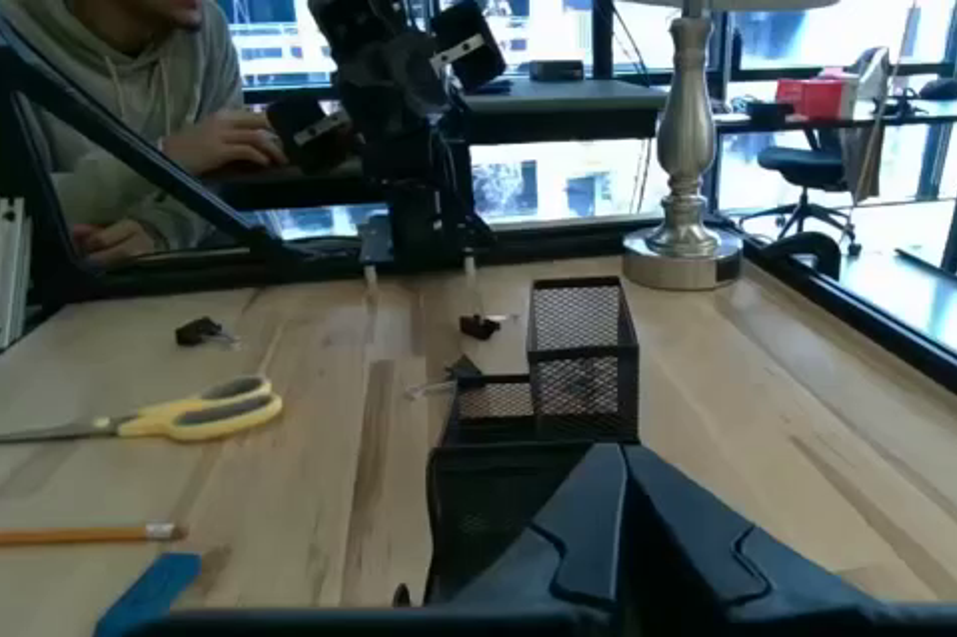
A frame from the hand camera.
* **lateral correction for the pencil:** Left
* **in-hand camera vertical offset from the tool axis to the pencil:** 14.7 centimeters down
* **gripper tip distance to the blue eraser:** 30.2 centimeters
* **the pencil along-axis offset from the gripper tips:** 18.8 centimeters
